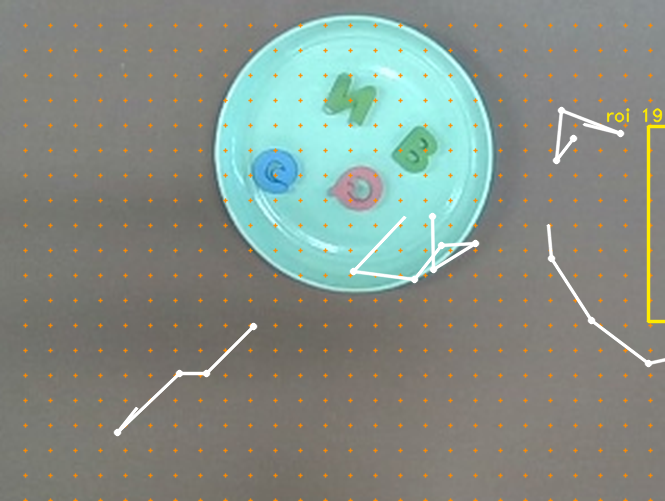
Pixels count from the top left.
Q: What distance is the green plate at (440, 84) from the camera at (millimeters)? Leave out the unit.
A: 624
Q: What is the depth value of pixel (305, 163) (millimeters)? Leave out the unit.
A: 650
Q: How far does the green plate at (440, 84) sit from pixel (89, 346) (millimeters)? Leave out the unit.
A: 340
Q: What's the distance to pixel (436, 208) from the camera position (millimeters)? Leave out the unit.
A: 644
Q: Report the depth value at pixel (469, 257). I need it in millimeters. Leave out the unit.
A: 653
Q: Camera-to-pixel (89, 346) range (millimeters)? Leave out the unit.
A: 706
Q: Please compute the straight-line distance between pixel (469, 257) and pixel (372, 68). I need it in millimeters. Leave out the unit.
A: 158
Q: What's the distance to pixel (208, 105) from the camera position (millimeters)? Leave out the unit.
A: 653
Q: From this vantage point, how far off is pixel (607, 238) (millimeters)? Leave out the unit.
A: 637
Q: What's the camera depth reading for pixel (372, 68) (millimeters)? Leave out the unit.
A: 629
